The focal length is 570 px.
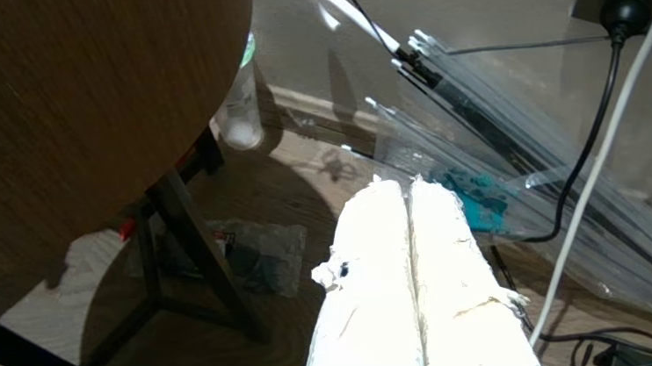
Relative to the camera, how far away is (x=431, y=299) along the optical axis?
8.7cm

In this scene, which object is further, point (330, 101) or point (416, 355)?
point (330, 101)

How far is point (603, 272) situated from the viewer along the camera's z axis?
0.630m

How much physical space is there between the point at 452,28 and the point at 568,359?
0.424 metres

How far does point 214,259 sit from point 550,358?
1.493 ft

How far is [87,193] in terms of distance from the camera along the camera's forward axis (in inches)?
11.22

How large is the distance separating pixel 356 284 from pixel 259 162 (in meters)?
0.793

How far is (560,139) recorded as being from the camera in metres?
0.599

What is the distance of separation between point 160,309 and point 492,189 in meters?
0.438

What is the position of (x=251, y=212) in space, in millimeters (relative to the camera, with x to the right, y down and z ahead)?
(-108, 45, 832)

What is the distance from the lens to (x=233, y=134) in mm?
880

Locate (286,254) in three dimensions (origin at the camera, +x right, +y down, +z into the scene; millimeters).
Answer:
(-54, 99, 767)

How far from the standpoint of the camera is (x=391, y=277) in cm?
8.9

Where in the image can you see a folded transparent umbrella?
(538, 196)

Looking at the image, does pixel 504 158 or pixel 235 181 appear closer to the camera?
pixel 504 158

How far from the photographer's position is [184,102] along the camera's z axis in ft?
1.004

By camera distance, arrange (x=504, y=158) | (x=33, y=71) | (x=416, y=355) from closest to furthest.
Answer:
(x=416, y=355) < (x=33, y=71) < (x=504, y=158)

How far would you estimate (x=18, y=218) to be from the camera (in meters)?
0.270
